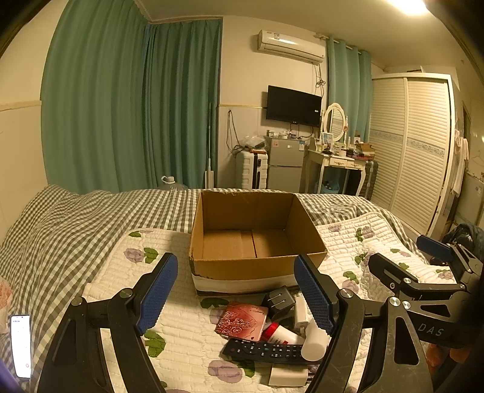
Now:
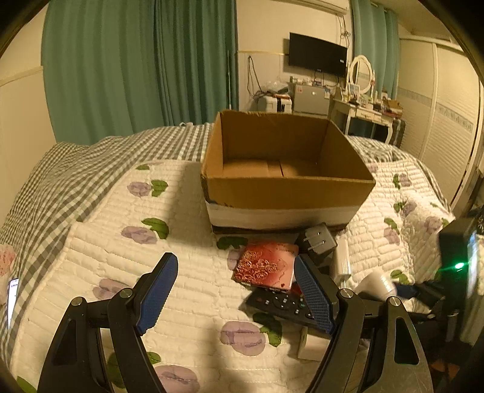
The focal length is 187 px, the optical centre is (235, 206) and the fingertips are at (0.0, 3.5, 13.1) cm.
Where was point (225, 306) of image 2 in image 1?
[210, 350]
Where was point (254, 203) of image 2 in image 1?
[230, 276]
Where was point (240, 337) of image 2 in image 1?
[223, 371]
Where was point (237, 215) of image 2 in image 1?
[216, 284]
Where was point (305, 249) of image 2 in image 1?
[269, 307]
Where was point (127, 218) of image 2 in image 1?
[127, 281]
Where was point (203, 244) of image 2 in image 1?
[190, 304]
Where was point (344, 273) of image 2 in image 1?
[302, 321]
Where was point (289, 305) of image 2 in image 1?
[256, 350]
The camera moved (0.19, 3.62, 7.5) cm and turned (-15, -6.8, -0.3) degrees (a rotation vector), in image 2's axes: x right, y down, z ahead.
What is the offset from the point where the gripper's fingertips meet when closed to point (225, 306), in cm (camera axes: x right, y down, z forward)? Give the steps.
Same point in image 1: (210, 350)
Lens distortion: too large to triangulate
Depth by eye ≈ 18.2 cm
Right of the camera ≈ -1.0 cm
Down from the camera ≈ 10.9 cm
Offset = (right, down, depth) − fingertips = (-1.0, 10.9, 18.2) − (0.0, 3.5, 13.1) = (-1.0, 7.4, 5.1) cm
Between the fingers? no
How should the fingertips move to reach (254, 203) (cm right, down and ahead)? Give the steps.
Same point in image 1: (230, 276)
Lens distortion: too large to triangulate
Depth by eye ≈ 20.7 cm
Right of the camera = (x − centre x) × depth / focal length = (254 − 235) × 20.7 / 187 = 2.1 cm
Down from the camera = (y − centre y) × depth / focal length = (203 − 206) × 20.7 / 187 = -0.3 cm
Offset = (right, down, depth) − fingertips = (2.1, -0.3, 20.7) − (0.0, 3.5, 13.1) = (2.1, -3.8, 7.6) cm
Between the fingers? no
